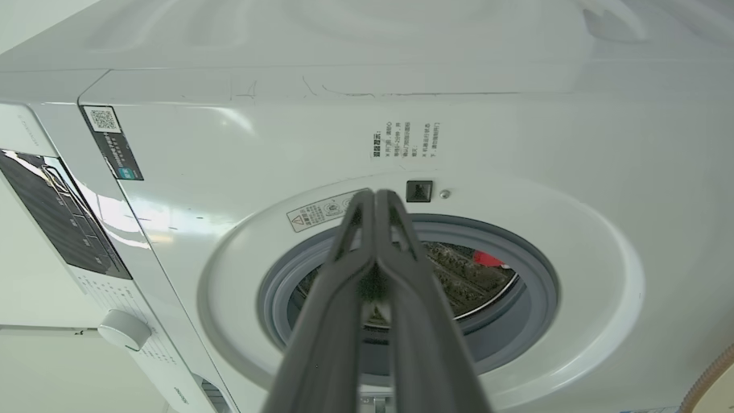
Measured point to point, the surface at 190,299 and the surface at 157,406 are 0.98 m apart.
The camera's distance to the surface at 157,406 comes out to 1.16 m.
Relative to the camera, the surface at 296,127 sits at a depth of 0.27 m.
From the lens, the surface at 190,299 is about 0.42 m away.
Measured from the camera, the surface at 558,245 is 0.39 m away.
